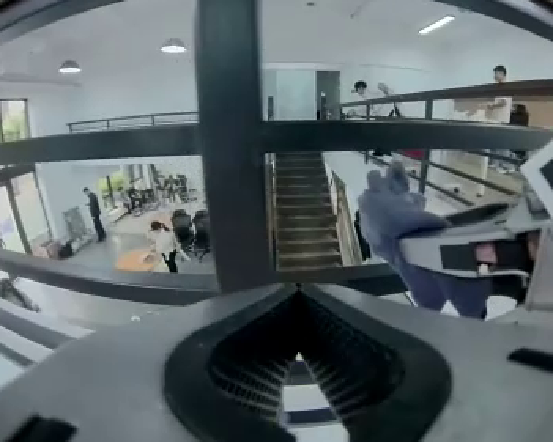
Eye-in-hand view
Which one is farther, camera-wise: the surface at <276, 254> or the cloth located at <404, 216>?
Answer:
surface at <276, 254>
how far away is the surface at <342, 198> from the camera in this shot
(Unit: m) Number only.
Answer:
4.440
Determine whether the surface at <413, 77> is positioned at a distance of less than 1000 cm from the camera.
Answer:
Yes
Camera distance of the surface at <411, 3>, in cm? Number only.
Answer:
329.7
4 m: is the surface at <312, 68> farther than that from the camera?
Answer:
Yes
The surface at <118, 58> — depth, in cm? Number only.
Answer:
488.5
